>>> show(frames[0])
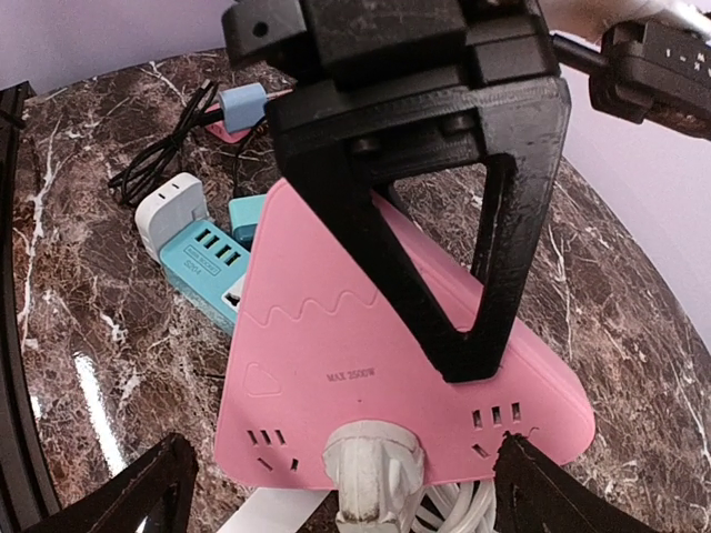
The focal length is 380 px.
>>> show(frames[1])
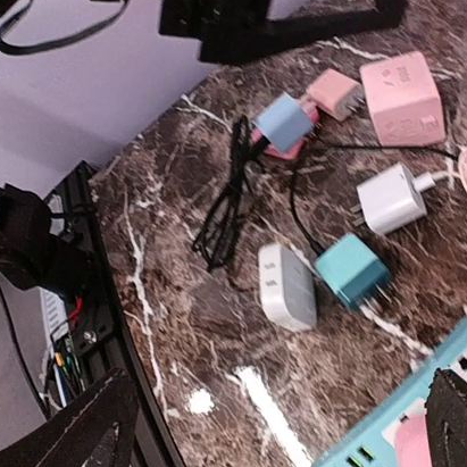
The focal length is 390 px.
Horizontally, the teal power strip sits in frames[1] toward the right.
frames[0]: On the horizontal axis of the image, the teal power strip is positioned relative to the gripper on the left.
